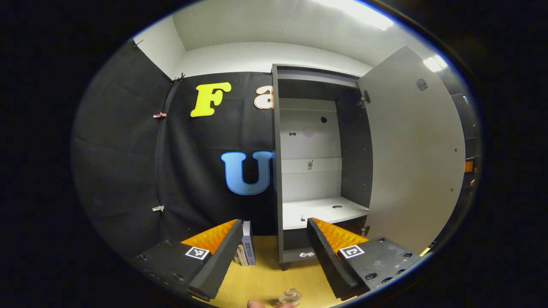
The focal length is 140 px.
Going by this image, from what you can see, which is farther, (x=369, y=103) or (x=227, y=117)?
(x=227, y=117)

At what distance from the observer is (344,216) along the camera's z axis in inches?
16.47

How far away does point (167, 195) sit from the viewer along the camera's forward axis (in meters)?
0.715

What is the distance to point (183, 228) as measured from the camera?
722 millimetres

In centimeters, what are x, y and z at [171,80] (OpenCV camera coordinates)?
(-84.4, -70.8, 73.0)

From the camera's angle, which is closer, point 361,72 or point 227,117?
point 227,117

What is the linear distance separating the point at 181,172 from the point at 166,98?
26.25 inches

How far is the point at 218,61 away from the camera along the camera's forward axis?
87.7 cm

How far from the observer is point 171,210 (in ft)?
2.321

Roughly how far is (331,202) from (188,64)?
5.457 ft

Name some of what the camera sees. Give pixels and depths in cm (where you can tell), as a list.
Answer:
- open cabinet (319,171): 69.4 cm
- desk (261,278)
- bottle (290,296)

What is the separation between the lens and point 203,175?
79.5 cm

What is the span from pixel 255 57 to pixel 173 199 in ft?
4.866

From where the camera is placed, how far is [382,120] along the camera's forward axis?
34.9 centimetres

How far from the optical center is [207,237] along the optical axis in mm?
94

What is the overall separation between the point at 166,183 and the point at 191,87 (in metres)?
0.848

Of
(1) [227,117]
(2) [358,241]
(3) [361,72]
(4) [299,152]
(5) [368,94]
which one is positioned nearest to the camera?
(2) [358,241]

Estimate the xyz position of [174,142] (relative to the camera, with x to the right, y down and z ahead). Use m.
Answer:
(-0.678, -0.104, 0.762)
